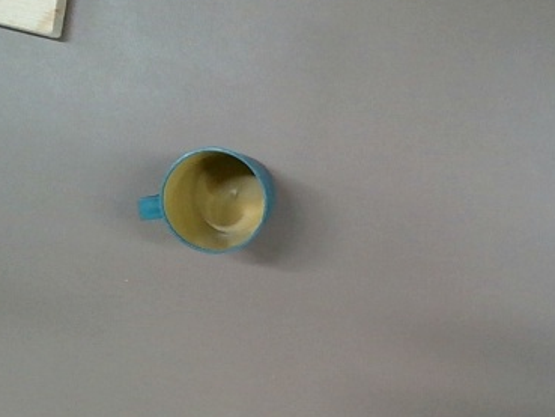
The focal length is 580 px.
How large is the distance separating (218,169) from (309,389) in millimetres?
229

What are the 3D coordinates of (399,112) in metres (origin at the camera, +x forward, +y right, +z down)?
(0.531, 0.111, -0.087)

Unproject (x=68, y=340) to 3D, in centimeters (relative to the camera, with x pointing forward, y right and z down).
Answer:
(58.0, -20.6, 13.1)

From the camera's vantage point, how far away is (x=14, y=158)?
1.874ft

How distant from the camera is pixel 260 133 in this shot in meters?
0.546

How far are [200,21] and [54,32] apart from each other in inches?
5.08

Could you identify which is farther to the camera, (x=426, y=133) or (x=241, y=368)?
(x=241, y=368)

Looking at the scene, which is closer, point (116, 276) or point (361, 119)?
point (361, 119)

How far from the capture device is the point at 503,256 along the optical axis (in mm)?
530

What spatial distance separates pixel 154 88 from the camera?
553mm

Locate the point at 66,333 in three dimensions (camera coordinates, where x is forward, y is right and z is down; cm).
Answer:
(58.0, -20.7, 12.4)

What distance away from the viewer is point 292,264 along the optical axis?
552 mm

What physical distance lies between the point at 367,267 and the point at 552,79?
0.777 feet

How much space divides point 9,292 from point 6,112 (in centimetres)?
17.2

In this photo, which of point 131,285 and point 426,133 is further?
point 131,285

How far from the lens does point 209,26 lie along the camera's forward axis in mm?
543

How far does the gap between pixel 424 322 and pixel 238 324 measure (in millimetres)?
180

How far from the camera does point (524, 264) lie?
52.8cm

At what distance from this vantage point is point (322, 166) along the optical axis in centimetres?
54.2

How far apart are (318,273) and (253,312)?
73 millimetres

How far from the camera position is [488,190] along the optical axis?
20.77 inches
